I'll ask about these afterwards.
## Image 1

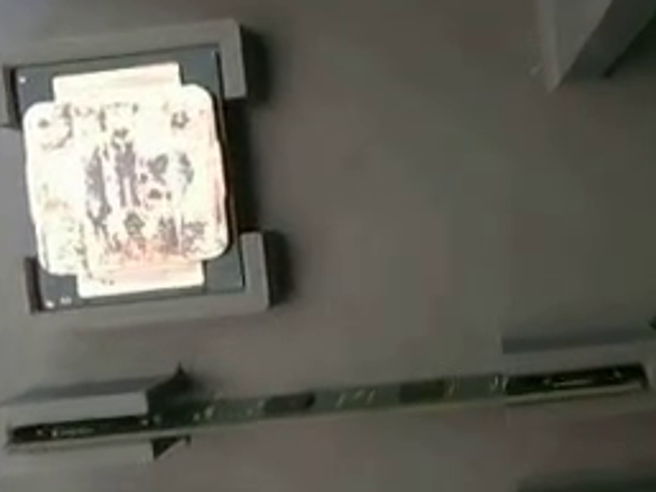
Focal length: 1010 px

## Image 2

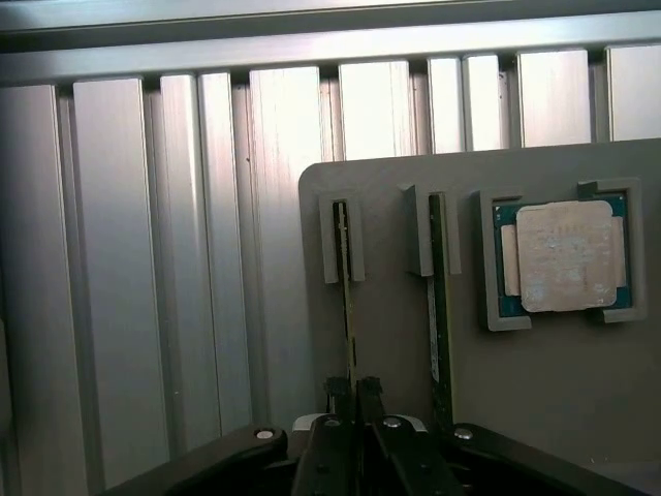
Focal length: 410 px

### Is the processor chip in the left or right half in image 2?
right

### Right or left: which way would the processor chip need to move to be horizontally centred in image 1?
right

